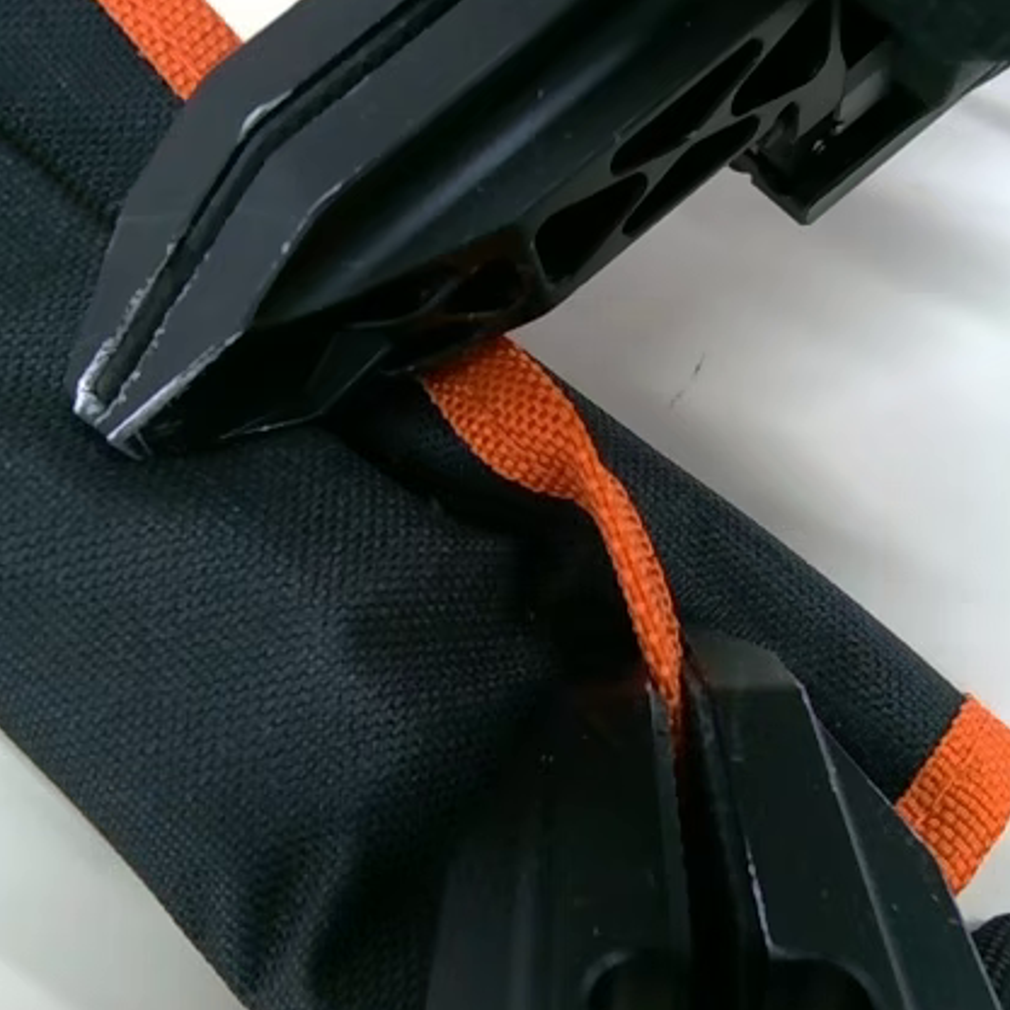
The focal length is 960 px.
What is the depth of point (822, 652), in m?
0.10
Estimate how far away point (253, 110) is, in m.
0.08
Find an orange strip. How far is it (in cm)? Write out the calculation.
Position in the image: (957, 805)
Edge pixels: (923, 768), (1006, 823)
Size in the image = √((1006 - 923)² + (823 - 768)²) = 100 px
Actual size ≈ 1.0 cm
Depth = focal length × actual size / size in the image = 960 × 1.0 / 100 = 9.6 cm
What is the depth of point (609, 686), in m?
0.08
